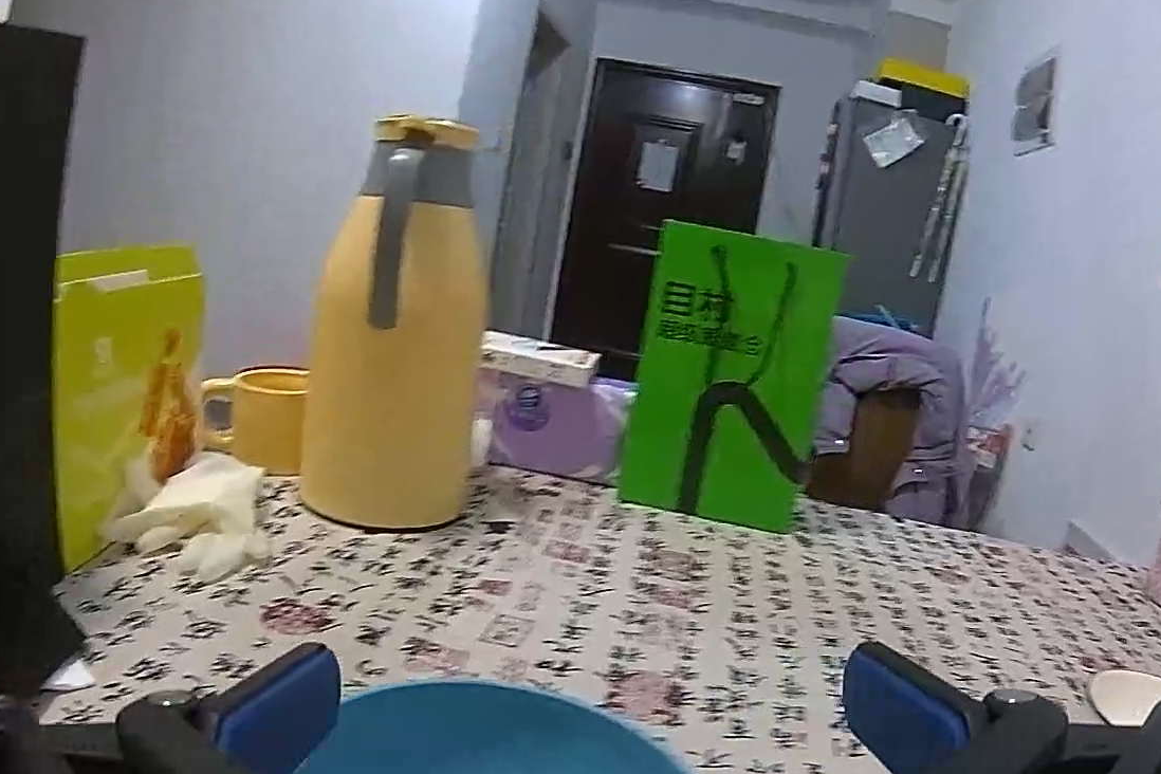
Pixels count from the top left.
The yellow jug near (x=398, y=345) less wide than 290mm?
Yes.
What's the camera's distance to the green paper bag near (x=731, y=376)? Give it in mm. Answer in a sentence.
Relative to the camera, the green paper bag near (x=731, y=376) sits at a depth of 733mm.
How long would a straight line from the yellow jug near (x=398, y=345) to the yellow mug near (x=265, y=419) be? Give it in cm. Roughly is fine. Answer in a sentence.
The direct distance between the yellow jug near (x=398, y=345) and the yellow mug near (x=265, y=419) works out to 18cm.
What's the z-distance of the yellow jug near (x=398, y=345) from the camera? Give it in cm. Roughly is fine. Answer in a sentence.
In this image, the depth of the yellow jug near (x=398, y=345) is roughly 56cm.
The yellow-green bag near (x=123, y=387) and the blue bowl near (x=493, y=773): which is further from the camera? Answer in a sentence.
For the yellow-green bag near (x=123, y=387) versus the blue bowl near (x=493, y=773), the deeper object is the yellow-green bag.
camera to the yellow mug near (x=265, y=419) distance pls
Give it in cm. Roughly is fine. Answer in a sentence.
Seen from the camera, the yellow mug near (x=265, y=419) lies at a depth of 66cm.
